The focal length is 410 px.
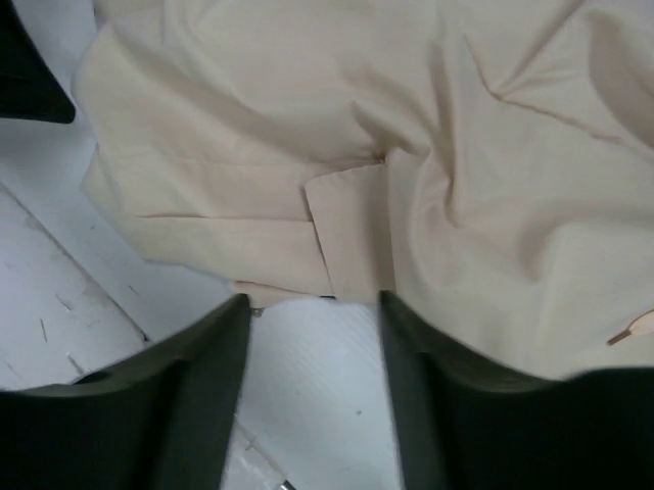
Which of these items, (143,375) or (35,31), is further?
(35,31)

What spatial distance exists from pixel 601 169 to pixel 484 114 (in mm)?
87

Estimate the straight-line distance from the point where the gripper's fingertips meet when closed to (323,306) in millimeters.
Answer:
140

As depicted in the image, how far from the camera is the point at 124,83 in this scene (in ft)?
0.842

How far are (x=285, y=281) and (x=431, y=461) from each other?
21.4 centimetres

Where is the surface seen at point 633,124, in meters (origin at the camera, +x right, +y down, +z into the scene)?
(0.205, -0.083, 0.269)

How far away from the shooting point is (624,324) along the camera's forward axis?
0.270m

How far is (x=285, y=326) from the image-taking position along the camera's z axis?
0.290 meters

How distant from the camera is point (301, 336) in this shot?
289mm

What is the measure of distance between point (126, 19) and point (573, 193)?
0.309 m

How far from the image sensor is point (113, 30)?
0.246 meters

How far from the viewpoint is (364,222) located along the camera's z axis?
269mm

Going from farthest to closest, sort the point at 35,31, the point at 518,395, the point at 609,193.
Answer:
the point at 35,31
the point at 609,193
the point at 518,395

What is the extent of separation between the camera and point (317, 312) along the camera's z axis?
0.288 meters

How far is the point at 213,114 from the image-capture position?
262mm

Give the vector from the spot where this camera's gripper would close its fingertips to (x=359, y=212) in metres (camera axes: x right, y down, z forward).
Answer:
(0.025, -0.043, 0.120)

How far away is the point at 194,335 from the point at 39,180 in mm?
288

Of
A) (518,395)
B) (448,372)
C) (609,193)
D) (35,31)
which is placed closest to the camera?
(518,395)

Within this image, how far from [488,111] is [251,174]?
169mm

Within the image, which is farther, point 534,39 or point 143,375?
point 534,39

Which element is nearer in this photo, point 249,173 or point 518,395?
point 518,395

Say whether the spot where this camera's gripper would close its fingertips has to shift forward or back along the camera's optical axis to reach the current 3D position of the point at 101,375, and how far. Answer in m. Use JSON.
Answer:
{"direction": "back", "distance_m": 0.071}

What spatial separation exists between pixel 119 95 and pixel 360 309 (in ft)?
0.701

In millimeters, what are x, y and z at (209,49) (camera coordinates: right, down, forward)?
(-70, -117, 236)

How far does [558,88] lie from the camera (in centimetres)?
27.2

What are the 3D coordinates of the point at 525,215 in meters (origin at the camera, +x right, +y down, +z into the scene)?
(0.135, -0.022, 0.276)

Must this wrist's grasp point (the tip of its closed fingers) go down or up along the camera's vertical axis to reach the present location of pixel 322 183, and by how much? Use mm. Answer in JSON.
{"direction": "up", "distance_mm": 62}
